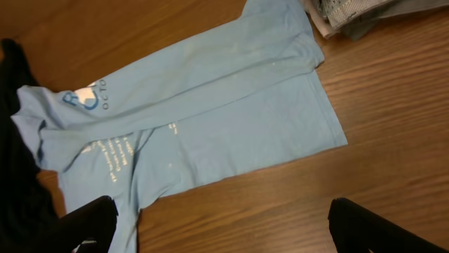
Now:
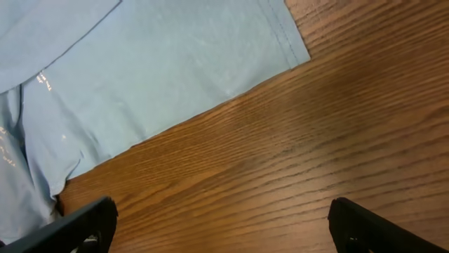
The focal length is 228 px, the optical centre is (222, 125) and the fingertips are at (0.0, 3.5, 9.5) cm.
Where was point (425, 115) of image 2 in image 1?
[408, 182]
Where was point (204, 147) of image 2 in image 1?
[275, 185]
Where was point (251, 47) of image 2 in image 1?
[316, 133]
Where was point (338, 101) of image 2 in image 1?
[360, 168]
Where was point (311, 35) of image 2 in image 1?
[348, 132]
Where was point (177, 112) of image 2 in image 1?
[263, 160]
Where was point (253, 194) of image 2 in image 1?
[303, 222]
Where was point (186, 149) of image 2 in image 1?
[263, 185]
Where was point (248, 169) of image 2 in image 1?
[303, 203]
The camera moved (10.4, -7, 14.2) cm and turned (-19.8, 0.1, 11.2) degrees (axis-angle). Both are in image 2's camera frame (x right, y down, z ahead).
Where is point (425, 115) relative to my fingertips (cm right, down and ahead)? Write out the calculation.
In image 1: (408, 182)
Lens distortion: small
Without the rotation = (408, 182) rotated by (19.8, -0.1, -11.2) degrees = (407, 65)
Disparity in y = 65 − 115 = -50 px
Pixels from centre = 65 − 125 = -60 px
Depth = (focal length × move down − pixels from centre × move ahead) / disparity = (228 × (-7) − (-60) × 14.2) / (-50) = (-1596 − (-852)) / (-50) = -744 / (-50) = 14.9 cm
Right of the camera = (x − centre x) × depth / focal length = (425 − 222) × 14.9 / 228 = 13.3 cm
Down from the camera = (y − centre y) × depth / focal length = (115 − 125) × 14.9 / 228 = -0.7 cm
From the fingertips = (right, down, depth) − fingertips = (13.3, -0.7, 14.9) − (0.0, 3.5, 9.5) = (13.3, -4.2, 5.4) cm
Between the fingers? no
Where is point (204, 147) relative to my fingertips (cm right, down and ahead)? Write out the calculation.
In image 1: (275, 185)
Lens distortion: small
Without the rotation = (275, 185) rotated by (19.8, -0.1, -11.2) degrees = (276, 94)
Disparity in x = 276 − 204 = 72 px
Pixels from centre = 276 − 222 = 54 px
Depth = (focal length × move right − pixels from centre × move ahead) / disparity = (228 × 10.4 − 54 × 14.2) / 72 = (2371.2 − 766.8) / 72 = 1604.4 / 72 = 22.3 cm
Right of the camera = (x − centre x) × depth / focal length = (204 − 222) × 22.3 / 228 = -1.8 cm
Down from the camera = (y − centre y) × depth / focal length = (147 − 125) × 22.3 / 228 = 2.2 cm
From the fingertips = (right, down, depth) − fingertips = (-1.8, 2.2, 22.3) − (0.0, 3.5, 9.5) = (-1.8, -1.3, 12.8) cm
Between the fingers? no
